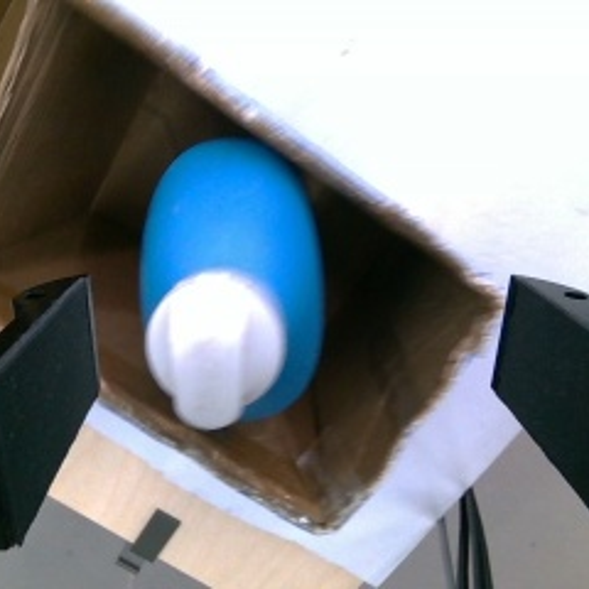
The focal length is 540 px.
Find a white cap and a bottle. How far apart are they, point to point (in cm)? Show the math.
White cap: pixel (217, 334), depth ~ 11.6 cm
Bottle: pixel (229, 239), depth ~ 13.9 cm
Offset across the image ~ 2.3 cm
Depth offset = 13.9 - 11.6 = 2.3 cm
Total distance = sqrt(offset across the image**2 + depth offset**2) = sqrt(2.3**2 + 2.3**2) = 3.3 cm
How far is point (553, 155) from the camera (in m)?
0.290
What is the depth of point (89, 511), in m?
0.390
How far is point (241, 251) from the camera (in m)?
0.138
